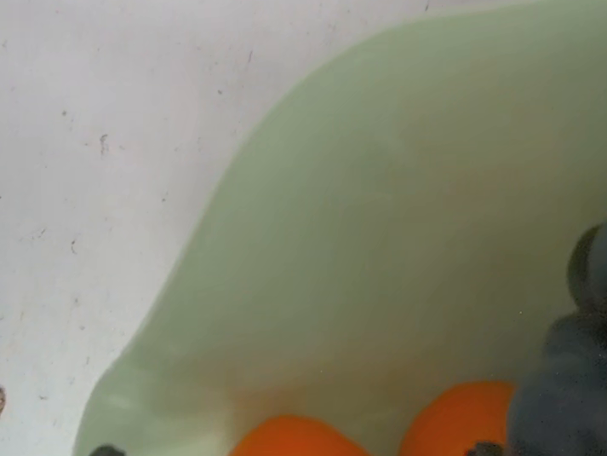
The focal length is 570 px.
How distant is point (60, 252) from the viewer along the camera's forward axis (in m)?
0.17

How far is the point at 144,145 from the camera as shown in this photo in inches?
6.29

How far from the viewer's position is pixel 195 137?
0.15 meters

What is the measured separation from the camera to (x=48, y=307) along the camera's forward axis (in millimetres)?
177

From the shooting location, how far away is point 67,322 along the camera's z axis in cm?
17.5

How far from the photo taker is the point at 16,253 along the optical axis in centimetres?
17.9

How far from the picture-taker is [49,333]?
6.97 inches

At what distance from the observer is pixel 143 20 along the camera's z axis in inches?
6.13

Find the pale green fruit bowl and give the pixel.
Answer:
(381,188)
